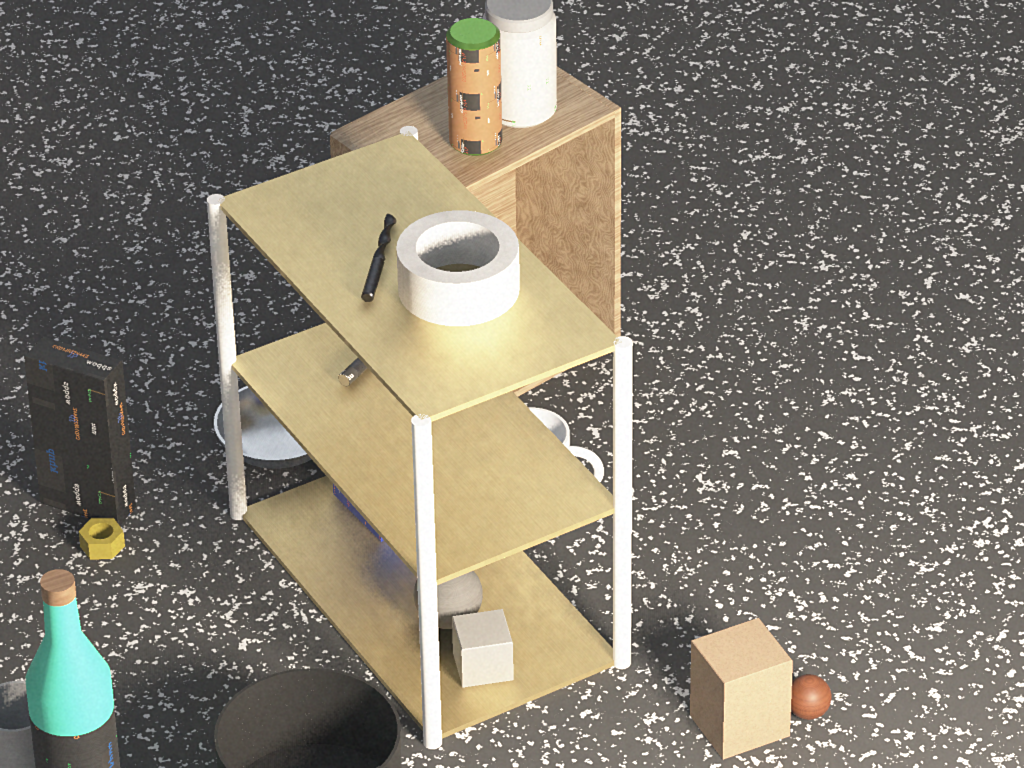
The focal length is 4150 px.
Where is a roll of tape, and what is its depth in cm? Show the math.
Pixel: (458, 288)
Edge pixels: (397, 269), (518, 266)
Size in the image = √((518 - 397)² + (269 - 266)²) = 121 px
Real size ≈ 10.9 cm
Distance = focal length × real size / size in the image = 4150 × 10.9 / 121 = 373.8 cm
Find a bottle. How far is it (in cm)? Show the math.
Pixel: (69, 688)
Edge pixels: (26, 675), (108, 666)
Size in the image = √((108 - 26)² + (675 - 666)²) = 82 px
Real size ≈ 7.2 cm
Distance = focal length × real size / size in the image = 4150 × 7.2 / 82 = 364.4 cm
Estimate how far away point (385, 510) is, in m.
3.85
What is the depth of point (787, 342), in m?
4.36
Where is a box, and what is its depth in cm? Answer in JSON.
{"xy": [80, 430], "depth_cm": 407.7}
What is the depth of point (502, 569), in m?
4.07
